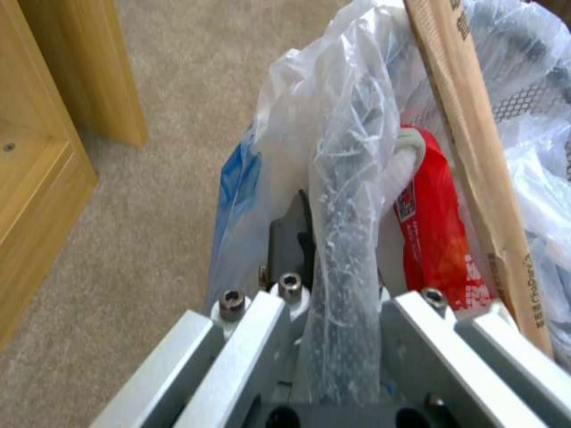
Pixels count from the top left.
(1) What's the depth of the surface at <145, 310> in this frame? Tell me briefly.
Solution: The z-distance from the camera to the surface at <145, 310> is 17.1 inches.
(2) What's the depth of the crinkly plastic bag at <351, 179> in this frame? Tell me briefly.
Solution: The z-distance from the camera to the crinkly plastic bag at <351, 179> is 3.7 inches.
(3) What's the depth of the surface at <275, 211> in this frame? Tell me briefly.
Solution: The z-distance from the camera to the surface at <275, 211> is 5.5 inches.
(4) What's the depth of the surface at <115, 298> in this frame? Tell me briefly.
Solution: The z-distance from the camera to the surface at <115, 298> is 17.1 inches.
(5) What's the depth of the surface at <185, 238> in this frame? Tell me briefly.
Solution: The z-distance from the camera to the surface at <185, 238> is 19.5 inches.
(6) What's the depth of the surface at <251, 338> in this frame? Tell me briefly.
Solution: The z-distance from the camera to the surface at <251, 338> is 3.1 inches.
